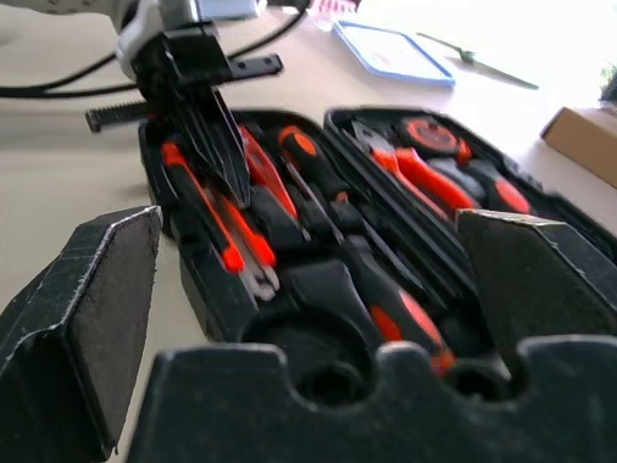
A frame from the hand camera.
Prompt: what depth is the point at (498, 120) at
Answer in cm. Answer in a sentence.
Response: The camera sees the point at (498, 120) at a depth of 59.5 cm.

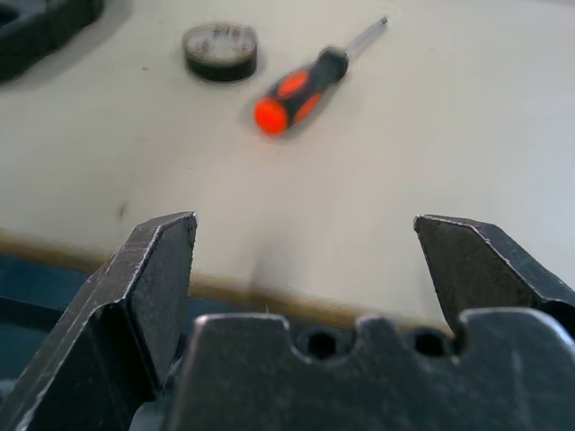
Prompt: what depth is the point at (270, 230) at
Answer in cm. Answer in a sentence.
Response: The camera sees the point at (270, 230) at a depth of 19.5 cm.

